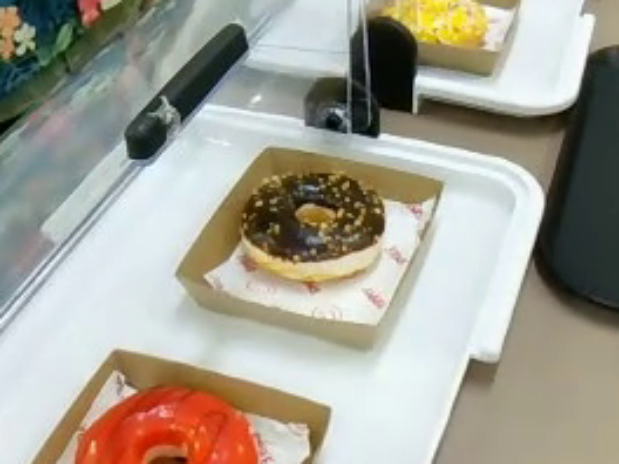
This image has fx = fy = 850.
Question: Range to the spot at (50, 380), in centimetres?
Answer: 48.7

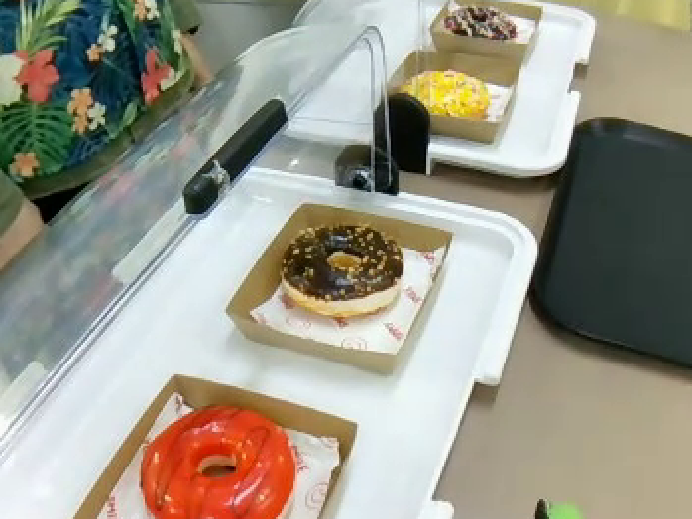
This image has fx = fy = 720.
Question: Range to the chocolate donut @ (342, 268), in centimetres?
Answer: 55.6

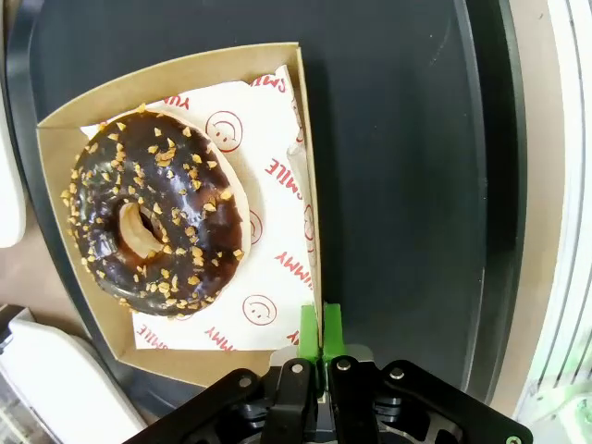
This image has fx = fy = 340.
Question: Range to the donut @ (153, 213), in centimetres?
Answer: 11.8

